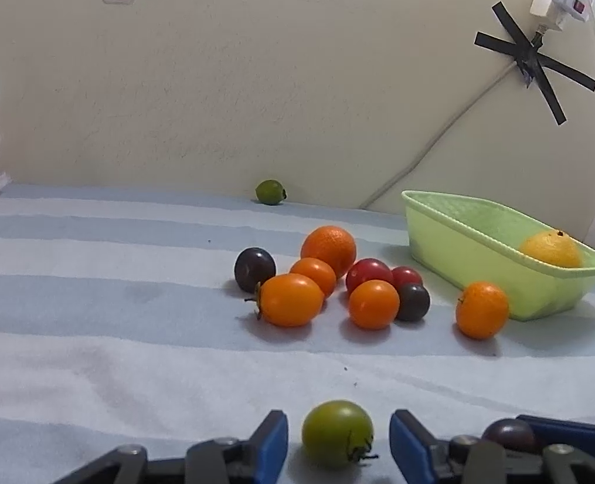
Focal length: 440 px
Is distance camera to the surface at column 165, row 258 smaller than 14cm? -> Nope
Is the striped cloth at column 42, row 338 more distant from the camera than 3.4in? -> Yep
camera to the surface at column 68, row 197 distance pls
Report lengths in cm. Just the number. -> 39.5
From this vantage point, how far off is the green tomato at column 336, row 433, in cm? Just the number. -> 13.9
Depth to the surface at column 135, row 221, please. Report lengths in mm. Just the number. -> 356
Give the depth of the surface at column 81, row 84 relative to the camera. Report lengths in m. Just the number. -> 0.411
